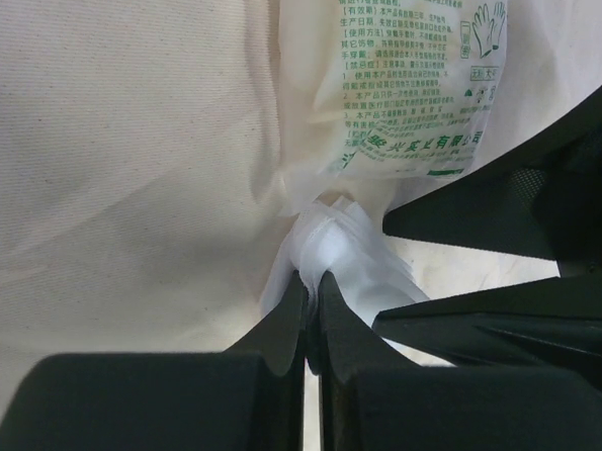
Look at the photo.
what is distance of the surface at (534, 347) to the camera
Report lengths in inches. Round it. Return JSON.
Answer:
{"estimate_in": 5}
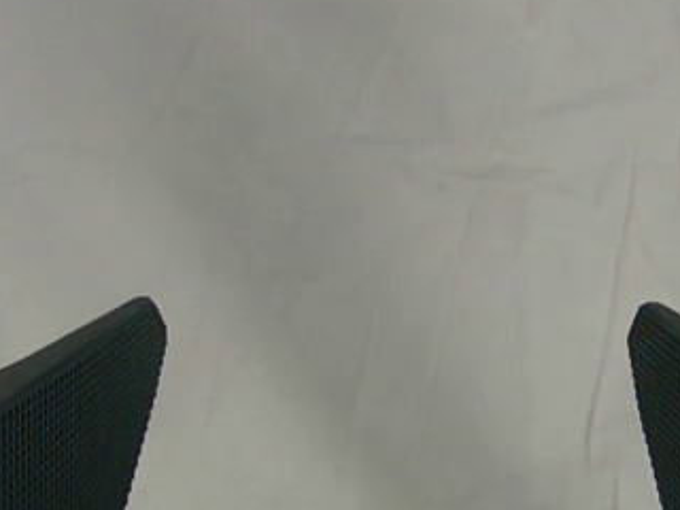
what is distance of the surface at (294, 73) to the camera
Report lengths in inches. Round it. Return JSON.
Answer:
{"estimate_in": 15}
